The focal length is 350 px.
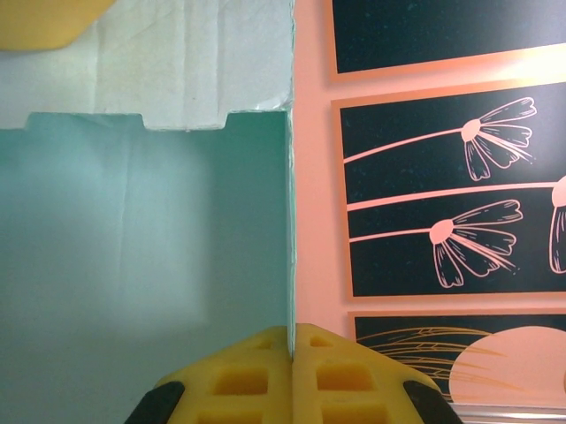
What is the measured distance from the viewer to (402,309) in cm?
58.3

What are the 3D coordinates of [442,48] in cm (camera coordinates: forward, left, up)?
(41.7, -19.2, 20.2)

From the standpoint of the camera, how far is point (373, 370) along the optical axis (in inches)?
2.66

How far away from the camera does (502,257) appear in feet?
1.706

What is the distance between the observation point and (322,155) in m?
0.490

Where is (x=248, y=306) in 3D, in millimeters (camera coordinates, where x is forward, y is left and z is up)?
(107, 11, -28)

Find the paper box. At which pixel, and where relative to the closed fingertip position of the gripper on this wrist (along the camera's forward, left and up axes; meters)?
(142,266), offset (0.018, 0.047, 0.018)

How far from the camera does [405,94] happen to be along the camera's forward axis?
1.457 ft

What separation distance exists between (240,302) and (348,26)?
16.28 inches

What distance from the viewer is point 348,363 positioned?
2.75 inches

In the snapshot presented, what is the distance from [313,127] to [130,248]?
0.396 meters

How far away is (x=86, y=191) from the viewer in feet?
0.362

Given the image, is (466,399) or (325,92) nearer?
(325,92)

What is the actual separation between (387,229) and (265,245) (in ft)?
1.463

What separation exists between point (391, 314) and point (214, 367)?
573 mm

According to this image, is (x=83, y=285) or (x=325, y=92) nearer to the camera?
(x=83, y=285)

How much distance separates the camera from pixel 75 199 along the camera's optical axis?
0.109m

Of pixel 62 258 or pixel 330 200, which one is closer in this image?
pixel 62 258
